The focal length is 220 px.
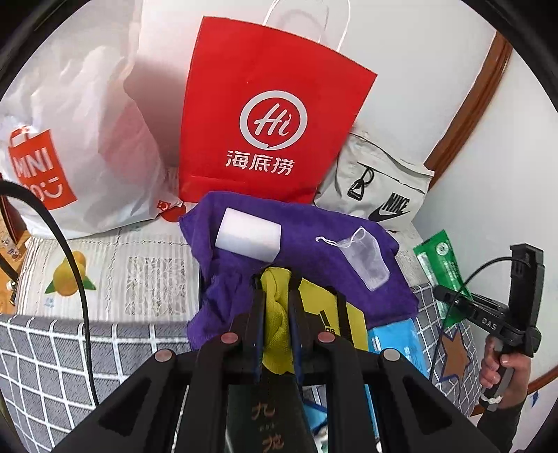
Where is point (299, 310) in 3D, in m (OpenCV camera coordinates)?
(0.011, 0.032, 0.095)

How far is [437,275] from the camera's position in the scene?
22.1 centimetres

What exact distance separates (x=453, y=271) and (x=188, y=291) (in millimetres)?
337

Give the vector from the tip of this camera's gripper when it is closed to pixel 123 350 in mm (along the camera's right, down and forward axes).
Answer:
(-152, 73, 23)

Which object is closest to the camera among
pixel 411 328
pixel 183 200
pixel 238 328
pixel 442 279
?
pixel 238 328

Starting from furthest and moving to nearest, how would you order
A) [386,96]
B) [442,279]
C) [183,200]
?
[386,96]
[183,200]
[442,279]

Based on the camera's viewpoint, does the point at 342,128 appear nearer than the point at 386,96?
Yes

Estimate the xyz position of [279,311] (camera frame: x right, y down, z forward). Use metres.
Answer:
(0.002, 0.035, 0.104)

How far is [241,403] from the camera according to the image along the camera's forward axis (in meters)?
0.132

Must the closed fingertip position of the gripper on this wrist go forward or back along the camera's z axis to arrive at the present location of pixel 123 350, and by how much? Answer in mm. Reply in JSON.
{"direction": "forward", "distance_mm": 23}

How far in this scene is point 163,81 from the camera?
24.4 cm

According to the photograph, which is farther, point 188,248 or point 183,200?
point 183,200

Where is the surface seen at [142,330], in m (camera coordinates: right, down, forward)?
(-0.135, 0.090, 0.175)

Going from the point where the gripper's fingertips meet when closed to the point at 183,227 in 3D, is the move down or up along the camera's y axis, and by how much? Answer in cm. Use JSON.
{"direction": "up", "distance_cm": 5.5}

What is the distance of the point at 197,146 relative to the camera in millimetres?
248

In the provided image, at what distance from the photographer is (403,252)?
447 mm

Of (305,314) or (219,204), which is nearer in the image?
(305,314)

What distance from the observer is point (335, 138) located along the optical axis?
10.74 inches

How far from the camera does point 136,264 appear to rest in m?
0.230

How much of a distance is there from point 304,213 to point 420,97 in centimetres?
47.2

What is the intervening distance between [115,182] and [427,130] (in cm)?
74.9

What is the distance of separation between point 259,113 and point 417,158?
24.00 inches

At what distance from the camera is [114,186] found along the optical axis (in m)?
0.179

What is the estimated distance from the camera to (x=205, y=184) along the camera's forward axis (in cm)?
30.1

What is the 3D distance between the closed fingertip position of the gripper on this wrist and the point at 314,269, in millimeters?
195

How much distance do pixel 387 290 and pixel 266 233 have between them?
231 millimetres

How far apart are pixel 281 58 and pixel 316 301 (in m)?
0.247
